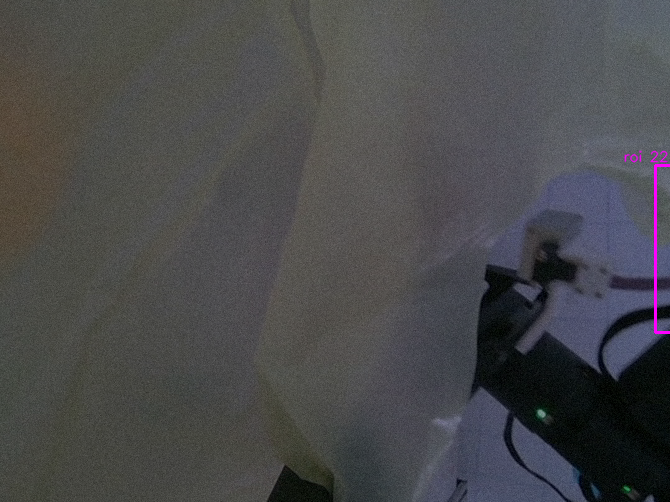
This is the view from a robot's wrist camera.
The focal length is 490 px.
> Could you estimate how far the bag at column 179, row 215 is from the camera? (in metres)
It's roughly 0.238 m from the lens.
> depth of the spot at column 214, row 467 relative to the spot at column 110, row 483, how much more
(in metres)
0.054 m.
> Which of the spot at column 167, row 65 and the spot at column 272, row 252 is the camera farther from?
The spot at column 272, row 252 is deeper.
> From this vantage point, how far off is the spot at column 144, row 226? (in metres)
Depth: 0.219 m.
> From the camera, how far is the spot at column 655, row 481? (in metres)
It's 0.265 m away.
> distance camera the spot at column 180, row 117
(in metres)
Roughly 0.239 m from the viewpoint.
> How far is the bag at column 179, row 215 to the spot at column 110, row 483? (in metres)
Around 0.126 m.
